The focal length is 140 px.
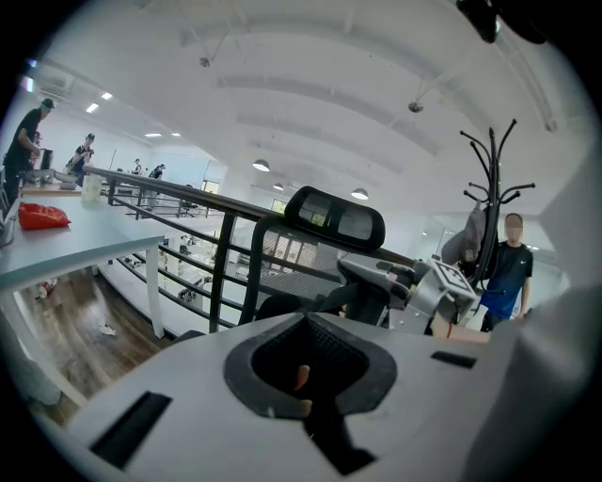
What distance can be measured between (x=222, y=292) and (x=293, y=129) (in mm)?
4220

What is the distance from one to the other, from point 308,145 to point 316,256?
436.2cm

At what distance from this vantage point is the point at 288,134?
3447 millimetres

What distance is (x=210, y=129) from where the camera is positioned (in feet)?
9.856

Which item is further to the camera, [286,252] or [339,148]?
[339,148]

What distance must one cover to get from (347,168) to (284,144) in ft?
7.012

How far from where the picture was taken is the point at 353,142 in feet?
10.667

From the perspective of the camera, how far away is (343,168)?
4.258 metres

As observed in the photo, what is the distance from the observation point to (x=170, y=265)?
3.274 m

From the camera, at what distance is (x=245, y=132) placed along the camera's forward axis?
11.156 ft

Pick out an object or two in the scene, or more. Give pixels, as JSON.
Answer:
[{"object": "coat stand", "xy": [494, 188]}, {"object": "person", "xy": [510, 264]}]

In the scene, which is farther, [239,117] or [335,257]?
[239,117]

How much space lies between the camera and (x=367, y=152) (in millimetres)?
3427

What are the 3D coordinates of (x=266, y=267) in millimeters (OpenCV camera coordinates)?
(-135, 97, 521)

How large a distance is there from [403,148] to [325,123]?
202.9 centimetres

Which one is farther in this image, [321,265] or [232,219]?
[232,219]

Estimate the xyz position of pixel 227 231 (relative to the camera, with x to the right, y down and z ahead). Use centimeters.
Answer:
(-39.4, -5.8, 69.1)

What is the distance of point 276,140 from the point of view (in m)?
3.708
